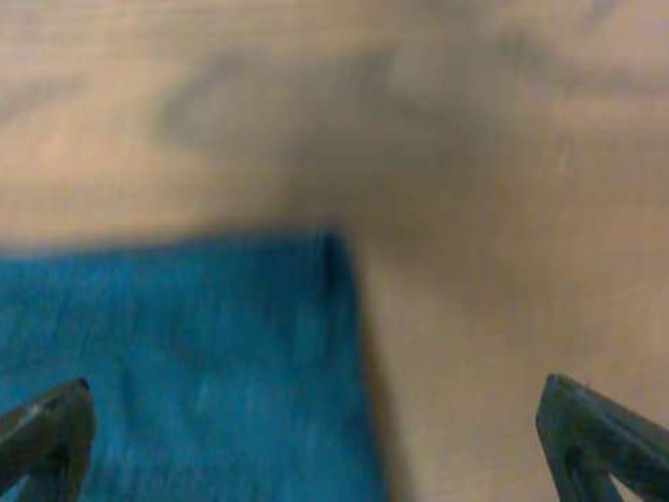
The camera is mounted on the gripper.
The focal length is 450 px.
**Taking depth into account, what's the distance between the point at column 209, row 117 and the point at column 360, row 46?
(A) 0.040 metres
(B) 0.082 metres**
(B)

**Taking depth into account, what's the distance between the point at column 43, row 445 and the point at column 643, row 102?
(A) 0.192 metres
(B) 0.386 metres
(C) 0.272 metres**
(C)

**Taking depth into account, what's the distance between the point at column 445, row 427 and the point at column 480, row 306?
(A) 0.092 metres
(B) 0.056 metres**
(B)

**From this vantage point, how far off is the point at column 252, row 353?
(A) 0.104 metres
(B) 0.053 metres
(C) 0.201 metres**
(C)

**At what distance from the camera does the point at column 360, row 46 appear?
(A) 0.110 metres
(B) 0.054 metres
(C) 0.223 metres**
(C)

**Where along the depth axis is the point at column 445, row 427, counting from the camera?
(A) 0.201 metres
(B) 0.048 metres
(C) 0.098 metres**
(A)

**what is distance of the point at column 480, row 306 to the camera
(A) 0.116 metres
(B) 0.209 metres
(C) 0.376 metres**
(B)

